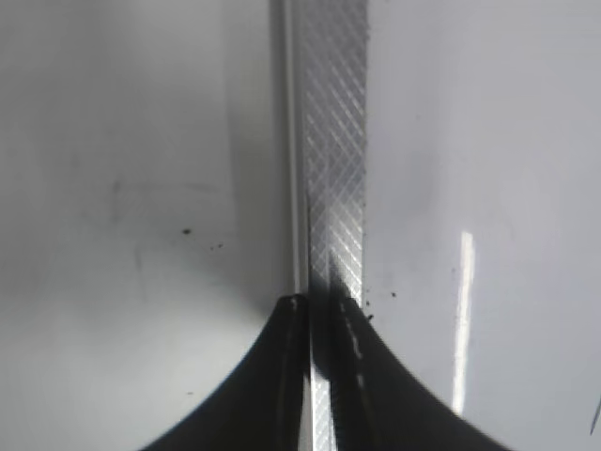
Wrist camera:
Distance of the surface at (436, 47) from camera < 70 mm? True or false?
False.
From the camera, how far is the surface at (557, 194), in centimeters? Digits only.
13.3
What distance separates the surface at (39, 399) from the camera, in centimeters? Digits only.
11.3
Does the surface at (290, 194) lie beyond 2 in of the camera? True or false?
True.
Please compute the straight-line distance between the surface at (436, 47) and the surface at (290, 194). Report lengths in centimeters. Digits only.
5.0
